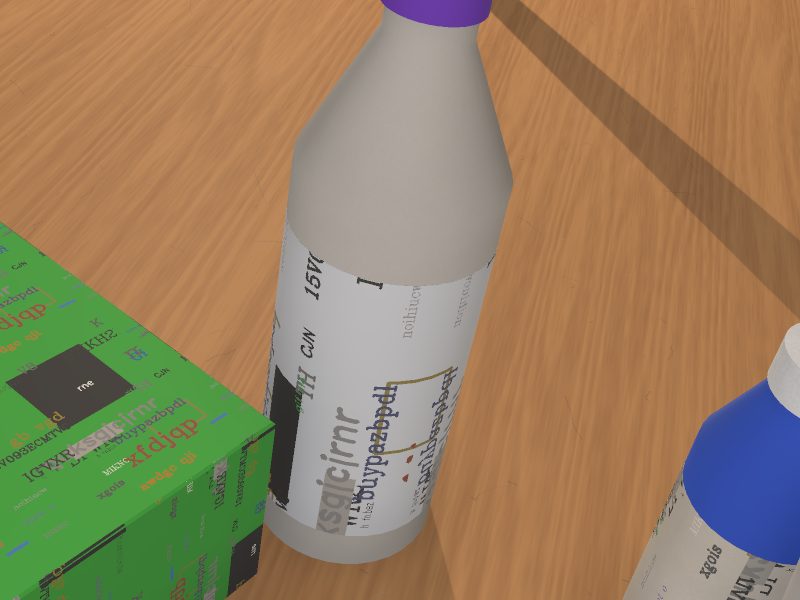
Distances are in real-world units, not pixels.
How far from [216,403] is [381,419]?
5.1cm

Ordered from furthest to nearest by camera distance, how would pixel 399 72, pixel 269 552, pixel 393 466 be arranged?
pixel 269 552 → pixel 393 466 → pixel 399 72

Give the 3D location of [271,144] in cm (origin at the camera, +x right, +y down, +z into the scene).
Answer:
(-6.9, -8.4, 60.0)

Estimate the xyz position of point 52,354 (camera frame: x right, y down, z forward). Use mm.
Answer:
(-107, 17, 342)

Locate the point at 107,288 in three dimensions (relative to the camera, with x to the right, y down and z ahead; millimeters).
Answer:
(-127, -5, 485)

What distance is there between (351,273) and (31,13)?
0.450 m

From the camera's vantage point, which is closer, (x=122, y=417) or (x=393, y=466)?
(x=122, y=417)

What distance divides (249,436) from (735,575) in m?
0.145

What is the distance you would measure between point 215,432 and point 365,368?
0.048 meters

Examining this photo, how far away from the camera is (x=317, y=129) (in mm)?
311

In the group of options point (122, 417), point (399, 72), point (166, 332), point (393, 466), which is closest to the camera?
point (399, 72)

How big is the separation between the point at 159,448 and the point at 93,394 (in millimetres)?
29

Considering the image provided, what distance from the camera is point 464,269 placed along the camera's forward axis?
0.319 metres

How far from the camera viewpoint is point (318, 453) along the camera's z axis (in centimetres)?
35.8

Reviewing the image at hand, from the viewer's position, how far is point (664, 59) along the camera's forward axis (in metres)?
0.770

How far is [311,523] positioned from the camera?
37.8cm

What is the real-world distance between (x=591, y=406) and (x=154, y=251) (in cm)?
20.8

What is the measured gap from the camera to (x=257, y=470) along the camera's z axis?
0.341 metres

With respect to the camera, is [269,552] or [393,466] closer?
[393,466]

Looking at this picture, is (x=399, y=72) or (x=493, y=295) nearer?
(x=399, y=72)

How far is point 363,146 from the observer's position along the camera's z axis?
299 mm

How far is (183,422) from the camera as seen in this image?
328mm

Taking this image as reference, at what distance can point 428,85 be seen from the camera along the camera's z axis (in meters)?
0.293
